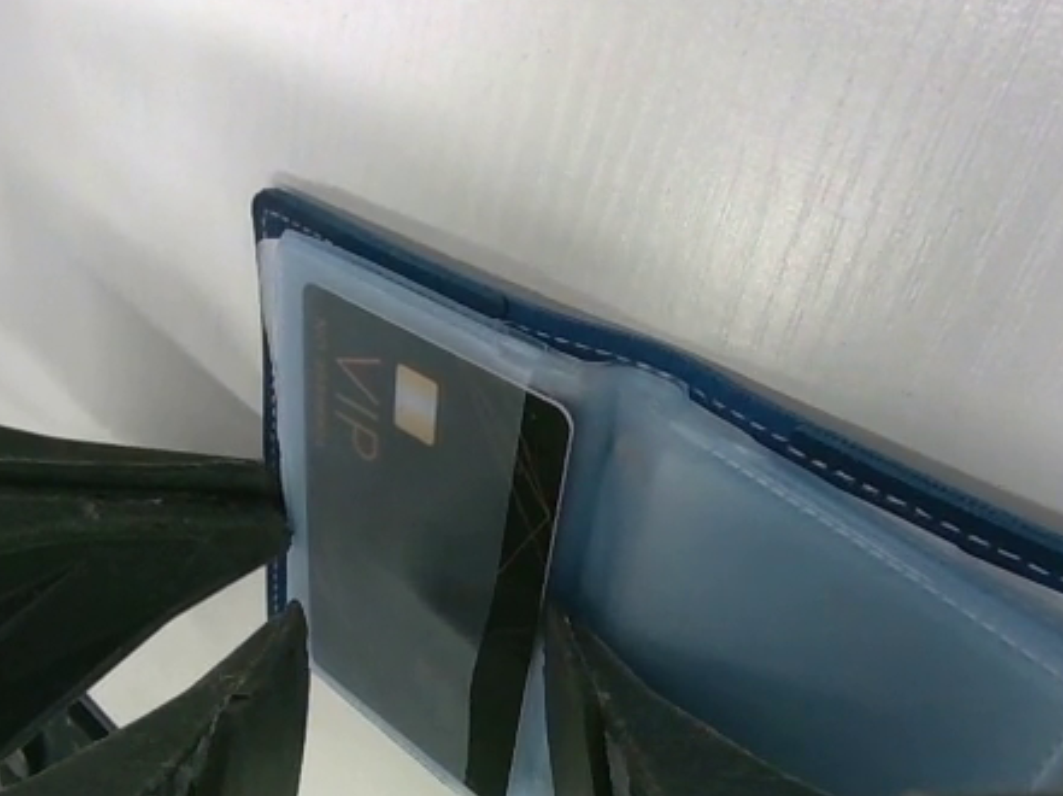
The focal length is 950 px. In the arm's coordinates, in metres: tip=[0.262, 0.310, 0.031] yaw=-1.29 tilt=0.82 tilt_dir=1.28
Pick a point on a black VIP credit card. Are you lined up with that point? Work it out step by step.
Black VIP credit card: at (439, 457)
Spot straight below the gripper: (468, 610)
Error right in the picture: about -0.005 m
Error up in the picture: about 0.026 m
Picture right, in the arm's axes = (cos(yaw), sin(yaw)) = (cos(-1.29), sin(-1.29)) = (0.277, -0.961)
Picture up, in the arm's axes = (-sin(yaw), cos(yaw)) = (0.961, 0.277)
Move = error right * picture right + error up * picture up = -0.005 * (0.277, -0.961) + 0.026 * (0.961, 0.277) = (0.024, 0.012) m
New position = tip + move = (0.262, 0.310) + (0.024, 0.012) = (0.286, 0.322) m
Distance to move = sqrt(0.024^2 + 0.012^2) = 0.027 m
Lined up (within 0.02 m)? 0.027 >= 0.02, so no
